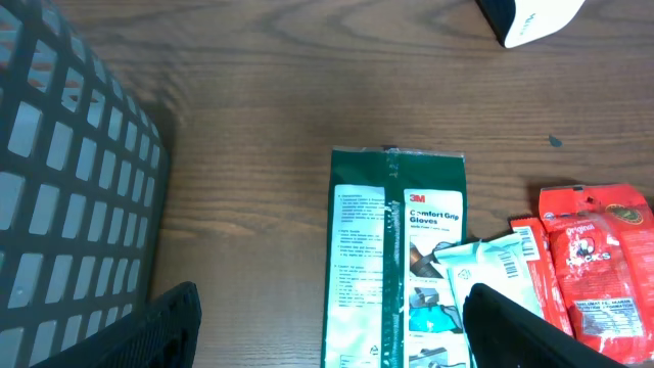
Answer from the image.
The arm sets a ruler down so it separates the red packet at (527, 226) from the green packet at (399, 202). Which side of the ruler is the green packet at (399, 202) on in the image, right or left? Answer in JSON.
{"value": "left"}
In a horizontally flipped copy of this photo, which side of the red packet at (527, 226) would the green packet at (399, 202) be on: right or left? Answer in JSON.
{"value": "right"}
